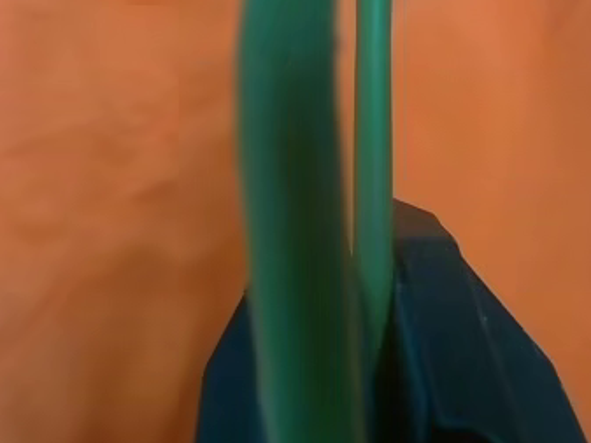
Farther one, point (583, 154) or point (97, 247)?

point (583, 154)

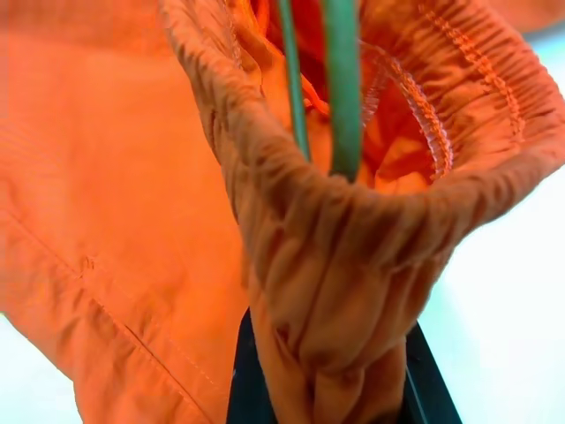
Farther one, point (405, 34) or point (271, 375)?

point (405, 34)

